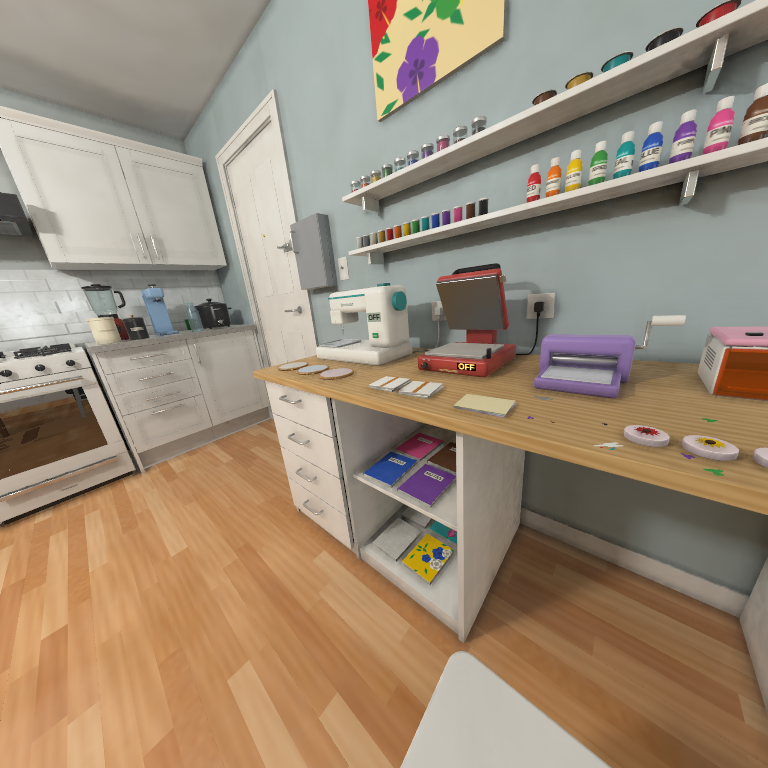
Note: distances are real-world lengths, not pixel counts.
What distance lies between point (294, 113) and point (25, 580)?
2.54 m

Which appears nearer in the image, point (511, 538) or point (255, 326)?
point (511, 538)

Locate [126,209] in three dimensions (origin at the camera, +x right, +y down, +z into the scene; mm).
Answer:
(-1776, -1203, 1870)

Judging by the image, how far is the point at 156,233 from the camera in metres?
2.01

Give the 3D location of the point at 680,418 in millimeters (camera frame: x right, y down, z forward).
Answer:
(521, 61, 476)

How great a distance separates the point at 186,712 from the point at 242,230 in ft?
8.38

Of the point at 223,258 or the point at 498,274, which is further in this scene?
the point at 223,258

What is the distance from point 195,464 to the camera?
1976 millimetres

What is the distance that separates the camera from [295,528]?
4.338 feet

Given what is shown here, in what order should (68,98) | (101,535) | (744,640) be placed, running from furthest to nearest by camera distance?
(68,98) → (101,535) → (744,640)

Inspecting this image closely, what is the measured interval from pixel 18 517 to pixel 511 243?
9.596ft

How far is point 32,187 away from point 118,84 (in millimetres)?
830

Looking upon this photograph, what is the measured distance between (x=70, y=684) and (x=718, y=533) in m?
2.01

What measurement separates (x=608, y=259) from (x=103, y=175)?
2.86 metres

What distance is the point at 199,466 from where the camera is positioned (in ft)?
6.38

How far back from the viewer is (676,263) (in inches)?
28.09

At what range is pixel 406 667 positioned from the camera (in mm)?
790

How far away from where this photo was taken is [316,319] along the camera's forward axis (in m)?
1.80

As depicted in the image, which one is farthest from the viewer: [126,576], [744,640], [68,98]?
[68,98]

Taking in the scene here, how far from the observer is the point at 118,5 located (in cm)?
127.0

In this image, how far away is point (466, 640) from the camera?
838 millimetres

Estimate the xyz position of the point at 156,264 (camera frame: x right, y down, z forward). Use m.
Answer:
(-1.711, -0.899, 2.039)
